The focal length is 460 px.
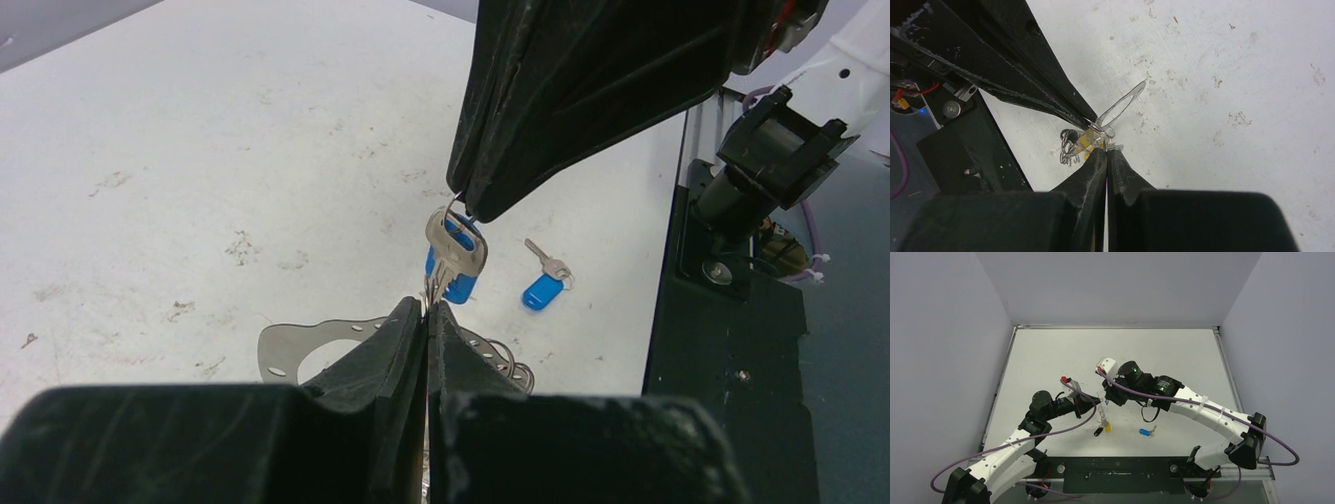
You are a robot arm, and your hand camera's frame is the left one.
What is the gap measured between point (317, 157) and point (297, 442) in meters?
0.457

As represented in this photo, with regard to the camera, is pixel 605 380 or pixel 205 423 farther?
pixel 605 380

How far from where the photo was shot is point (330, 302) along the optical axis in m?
0.368

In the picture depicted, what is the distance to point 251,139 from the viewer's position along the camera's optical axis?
1.537 ft

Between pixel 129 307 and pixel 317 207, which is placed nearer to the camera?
pixel 129 307

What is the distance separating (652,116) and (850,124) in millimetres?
346

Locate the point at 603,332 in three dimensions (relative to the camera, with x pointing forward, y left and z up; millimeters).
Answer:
(391, -139, -64)

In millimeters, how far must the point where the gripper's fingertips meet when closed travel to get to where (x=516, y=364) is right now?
231

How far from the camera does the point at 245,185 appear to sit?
1.407 feet

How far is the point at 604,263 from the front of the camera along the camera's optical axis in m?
0.438

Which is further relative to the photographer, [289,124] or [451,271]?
[289,124]

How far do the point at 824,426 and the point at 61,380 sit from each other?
0.574 meters

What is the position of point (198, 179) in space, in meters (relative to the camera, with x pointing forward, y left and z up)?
(0.425, 0.230, 0.073)

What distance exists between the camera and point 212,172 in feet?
1.419

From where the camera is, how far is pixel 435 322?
0.405 feet

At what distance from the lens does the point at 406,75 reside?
1.910ft

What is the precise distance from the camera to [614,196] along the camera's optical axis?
50.1cm

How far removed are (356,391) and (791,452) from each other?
1.363 ft

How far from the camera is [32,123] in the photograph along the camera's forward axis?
436 millimetres

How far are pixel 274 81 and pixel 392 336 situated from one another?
517 millimetres

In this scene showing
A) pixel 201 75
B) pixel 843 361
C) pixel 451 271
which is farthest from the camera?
pixel 201 75

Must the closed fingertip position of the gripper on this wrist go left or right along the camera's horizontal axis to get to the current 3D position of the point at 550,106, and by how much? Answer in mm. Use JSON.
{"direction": "right", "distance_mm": 32}

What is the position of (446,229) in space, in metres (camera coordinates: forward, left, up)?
(0.148, -0.001, 0.009)

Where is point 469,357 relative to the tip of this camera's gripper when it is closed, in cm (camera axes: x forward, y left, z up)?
(-5.5, -1.1, -0.4)

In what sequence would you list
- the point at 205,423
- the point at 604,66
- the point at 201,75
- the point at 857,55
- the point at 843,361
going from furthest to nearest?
the point at 201,75, the point at 843,361, the point at 857,55, the point at 604,66, the point at 205,423

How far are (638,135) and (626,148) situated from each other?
0.036 metres

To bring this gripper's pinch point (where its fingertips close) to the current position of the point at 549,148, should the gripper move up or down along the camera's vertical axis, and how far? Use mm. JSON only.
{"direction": "up", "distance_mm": 47}
